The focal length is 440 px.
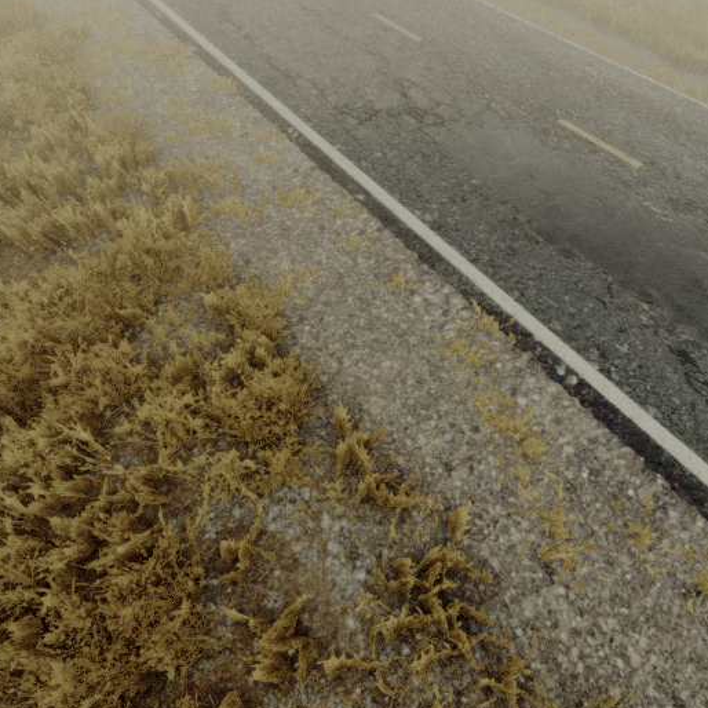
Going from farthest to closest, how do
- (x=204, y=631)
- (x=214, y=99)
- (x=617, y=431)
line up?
(x=214, y=99) > (x=617, y=431) > (x=204, y=631)

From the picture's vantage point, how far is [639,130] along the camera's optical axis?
22.0 feet

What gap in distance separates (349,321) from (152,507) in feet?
7.48

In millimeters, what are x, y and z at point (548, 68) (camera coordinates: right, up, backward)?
(3754, 5492, -8016)

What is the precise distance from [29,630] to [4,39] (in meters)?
8.37

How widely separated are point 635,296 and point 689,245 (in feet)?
4.39

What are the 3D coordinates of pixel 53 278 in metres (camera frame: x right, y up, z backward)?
(-2.71, 0.69, -4.21)

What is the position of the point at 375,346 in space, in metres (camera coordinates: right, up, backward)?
(0.22, 0.08, -4.25)

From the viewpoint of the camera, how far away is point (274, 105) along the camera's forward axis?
6645mm

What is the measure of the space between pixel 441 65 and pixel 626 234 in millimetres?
4870

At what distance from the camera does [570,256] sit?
484 centimetres

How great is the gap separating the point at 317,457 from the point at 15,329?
8.23 ft

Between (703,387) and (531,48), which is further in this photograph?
(531,48)

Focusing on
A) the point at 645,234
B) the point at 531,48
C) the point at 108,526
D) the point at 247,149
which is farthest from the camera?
the point at 531,48

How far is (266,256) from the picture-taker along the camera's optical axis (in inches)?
193

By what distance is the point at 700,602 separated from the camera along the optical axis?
119 inches

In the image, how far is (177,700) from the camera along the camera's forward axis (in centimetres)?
280

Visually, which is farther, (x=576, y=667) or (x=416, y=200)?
(x=416, y=200)

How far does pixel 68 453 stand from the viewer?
3454mm

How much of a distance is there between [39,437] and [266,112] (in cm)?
544

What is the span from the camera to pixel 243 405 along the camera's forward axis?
3.28 meters

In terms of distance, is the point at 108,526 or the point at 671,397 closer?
the point at 108,526

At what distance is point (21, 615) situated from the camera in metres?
3.10
